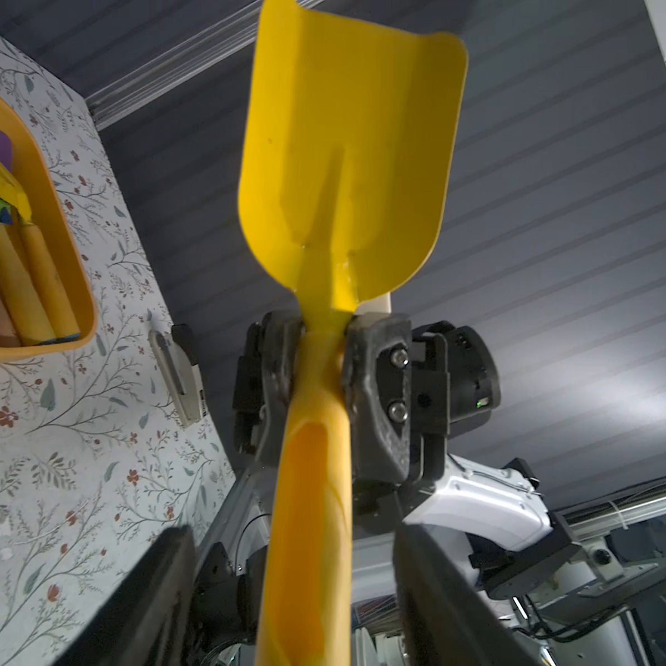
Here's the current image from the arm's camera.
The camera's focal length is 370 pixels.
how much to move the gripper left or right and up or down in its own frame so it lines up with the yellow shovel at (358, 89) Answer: You'd move 1.1 inches to the right and 4.0 inches up.
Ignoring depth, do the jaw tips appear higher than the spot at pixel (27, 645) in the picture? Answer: Yes.
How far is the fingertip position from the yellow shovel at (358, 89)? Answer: 5.9 inches in a straight line.
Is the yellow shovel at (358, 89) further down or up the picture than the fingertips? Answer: The yellow shovel at (358, 89) is further up in the picture.
